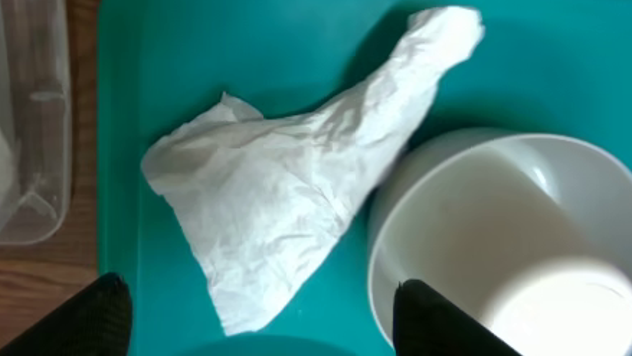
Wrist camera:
Figure out the distance from the fingertips to the white cup at pixel (x=511, y=219). Measure in mm. Just the number.
Answer: 117
What's the distance from the claw tips to the white napkin at pixel (x=265, y=182) in mm? Just the number.
Answer: 115
